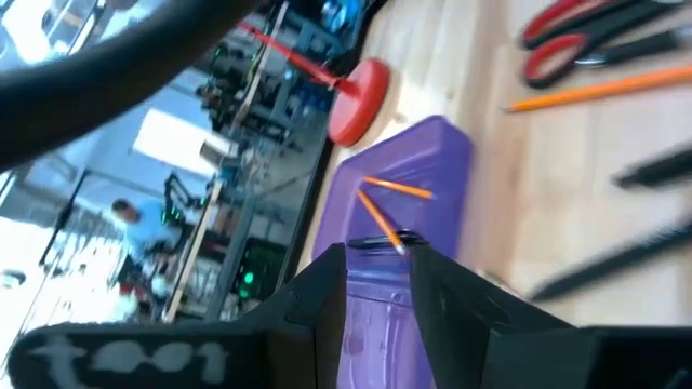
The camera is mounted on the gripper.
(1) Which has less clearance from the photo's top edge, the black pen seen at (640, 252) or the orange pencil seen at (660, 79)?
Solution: The orange pencil
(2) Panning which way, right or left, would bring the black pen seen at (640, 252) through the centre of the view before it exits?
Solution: Right
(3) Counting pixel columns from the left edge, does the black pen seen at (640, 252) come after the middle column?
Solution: Yes
